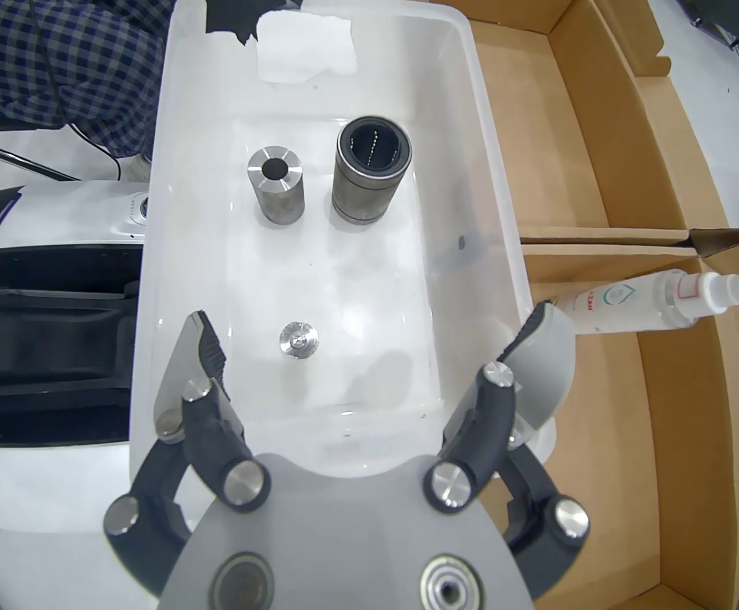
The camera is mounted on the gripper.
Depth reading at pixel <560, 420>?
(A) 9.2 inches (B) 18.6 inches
A

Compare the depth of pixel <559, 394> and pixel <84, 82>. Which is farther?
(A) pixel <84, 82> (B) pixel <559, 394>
A

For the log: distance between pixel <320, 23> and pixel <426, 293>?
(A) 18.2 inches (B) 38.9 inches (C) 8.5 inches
C

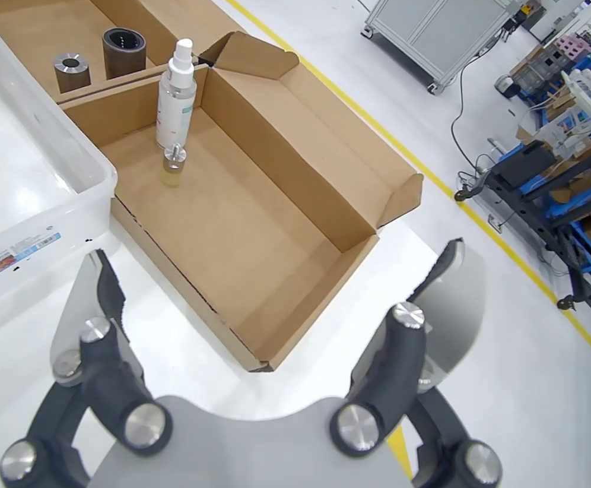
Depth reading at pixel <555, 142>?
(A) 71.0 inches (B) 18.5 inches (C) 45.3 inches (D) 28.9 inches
A

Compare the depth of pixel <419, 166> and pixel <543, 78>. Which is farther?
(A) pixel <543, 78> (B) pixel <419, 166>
A

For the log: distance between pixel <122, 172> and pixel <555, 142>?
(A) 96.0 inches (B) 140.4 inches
A

